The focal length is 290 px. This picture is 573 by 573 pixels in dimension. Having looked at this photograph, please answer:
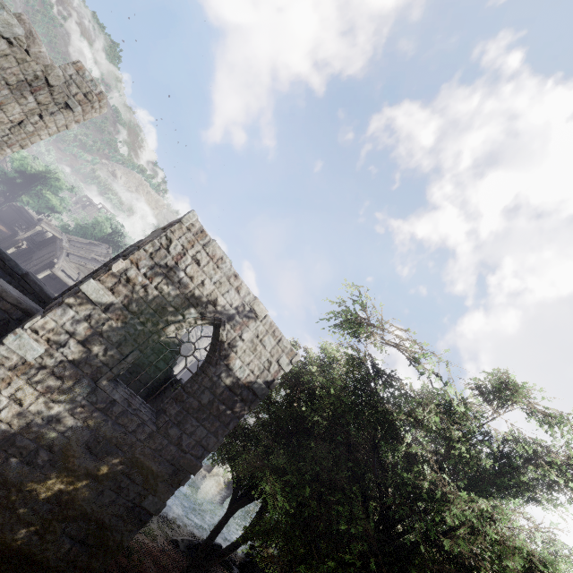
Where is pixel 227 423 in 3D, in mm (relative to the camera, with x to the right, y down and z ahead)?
(-1844, 4321, 9008)

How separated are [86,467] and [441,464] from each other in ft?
30.5

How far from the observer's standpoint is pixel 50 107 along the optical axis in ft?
31.8

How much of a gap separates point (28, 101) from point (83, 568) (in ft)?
43.2

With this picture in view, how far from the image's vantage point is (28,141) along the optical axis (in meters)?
10.1

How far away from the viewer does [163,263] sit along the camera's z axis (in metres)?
7.59

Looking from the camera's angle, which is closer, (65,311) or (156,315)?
(65,311)

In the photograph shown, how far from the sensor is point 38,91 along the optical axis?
8.64 meters

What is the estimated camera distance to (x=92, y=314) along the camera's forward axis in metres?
6.86

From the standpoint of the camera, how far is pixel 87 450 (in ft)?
23.2

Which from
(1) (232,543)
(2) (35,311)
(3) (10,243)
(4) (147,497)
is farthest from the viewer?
(3) (10,243)

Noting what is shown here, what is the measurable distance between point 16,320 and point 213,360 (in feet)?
16.2

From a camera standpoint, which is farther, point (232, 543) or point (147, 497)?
point (232, 543)

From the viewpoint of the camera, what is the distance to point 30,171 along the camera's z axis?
40531 millimetres

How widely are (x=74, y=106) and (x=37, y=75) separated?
2011 millimetres

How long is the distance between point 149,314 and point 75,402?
8.44 ft

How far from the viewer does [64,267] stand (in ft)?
89.1

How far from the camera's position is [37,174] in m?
41.0

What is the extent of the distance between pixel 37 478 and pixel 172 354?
6.86 m

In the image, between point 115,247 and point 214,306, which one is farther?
point 115,247

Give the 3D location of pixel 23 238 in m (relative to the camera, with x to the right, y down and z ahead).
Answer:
(-30.75, -5.61, 33.53)

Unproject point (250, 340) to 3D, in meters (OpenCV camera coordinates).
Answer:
(-1.16, 1.73, 9.16)

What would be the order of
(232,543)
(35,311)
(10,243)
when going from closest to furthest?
(35,311) < (232,543) < (10,243)
